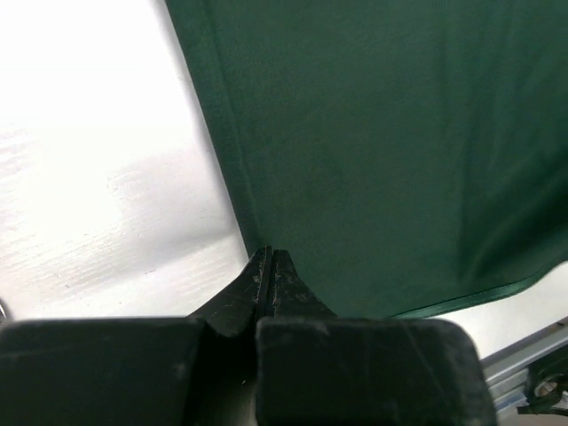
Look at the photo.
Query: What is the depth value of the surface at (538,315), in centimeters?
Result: It's 29.9 cm away.
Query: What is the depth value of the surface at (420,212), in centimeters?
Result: It's 18.2 cm away.
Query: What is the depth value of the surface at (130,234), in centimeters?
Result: It's 15.2 cm away.
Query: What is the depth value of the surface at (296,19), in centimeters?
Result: It's 13.1 cm away.
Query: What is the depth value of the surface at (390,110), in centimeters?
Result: It's 15.8 cm away.
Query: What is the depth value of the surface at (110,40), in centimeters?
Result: It's 11.8 cm away.
